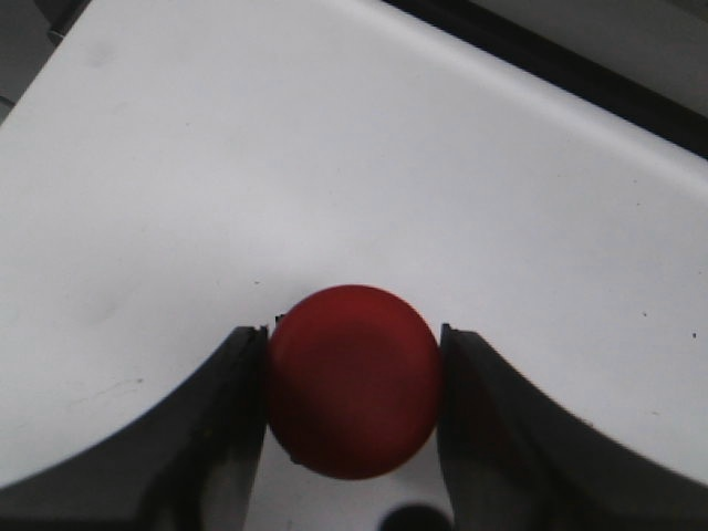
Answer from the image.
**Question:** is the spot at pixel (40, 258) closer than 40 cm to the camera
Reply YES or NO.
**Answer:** YES

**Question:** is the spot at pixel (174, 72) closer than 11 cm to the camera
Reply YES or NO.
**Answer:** NO

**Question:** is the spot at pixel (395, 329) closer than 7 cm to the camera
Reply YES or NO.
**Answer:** NO

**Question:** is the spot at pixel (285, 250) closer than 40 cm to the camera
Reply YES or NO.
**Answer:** YES

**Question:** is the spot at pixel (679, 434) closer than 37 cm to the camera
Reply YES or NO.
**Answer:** YES

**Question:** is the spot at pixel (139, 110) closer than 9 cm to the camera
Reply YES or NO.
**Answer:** NO

